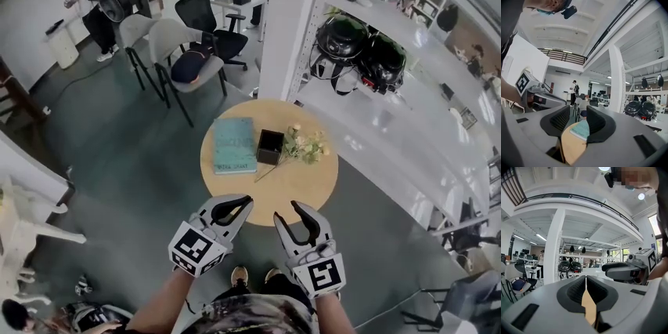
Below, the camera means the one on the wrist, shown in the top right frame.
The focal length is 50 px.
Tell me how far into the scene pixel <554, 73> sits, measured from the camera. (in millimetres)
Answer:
Estimated at 3694 millimetres.
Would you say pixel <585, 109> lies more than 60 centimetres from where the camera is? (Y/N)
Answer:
Y
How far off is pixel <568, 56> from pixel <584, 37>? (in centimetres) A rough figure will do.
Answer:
Straight line: 288 centimetres.
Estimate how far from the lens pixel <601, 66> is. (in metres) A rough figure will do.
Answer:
I'd say 2.80 metres.
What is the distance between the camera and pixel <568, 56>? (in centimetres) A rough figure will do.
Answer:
About 317 centimetres from the camera.
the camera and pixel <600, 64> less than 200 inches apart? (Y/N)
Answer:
Y
